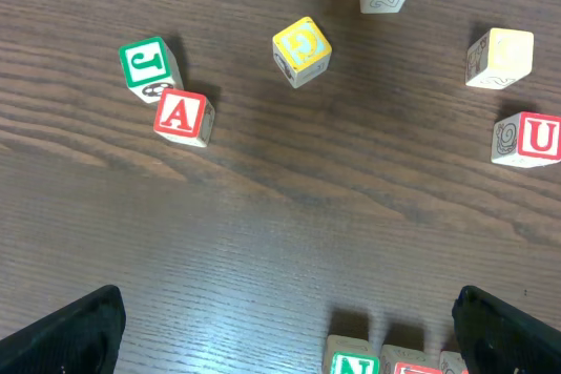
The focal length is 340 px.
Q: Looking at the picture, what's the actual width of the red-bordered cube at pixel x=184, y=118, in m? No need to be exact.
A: 0.04 metres or so.
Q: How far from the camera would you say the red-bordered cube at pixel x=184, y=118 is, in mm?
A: The camera is 222 millimetres from the red-bordered cube at pixel x=184, y=118.
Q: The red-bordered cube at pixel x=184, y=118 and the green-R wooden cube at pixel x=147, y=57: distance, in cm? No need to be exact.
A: approx 5 centimetres
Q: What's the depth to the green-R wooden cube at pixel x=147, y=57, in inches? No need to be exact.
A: It's 9 inches away.
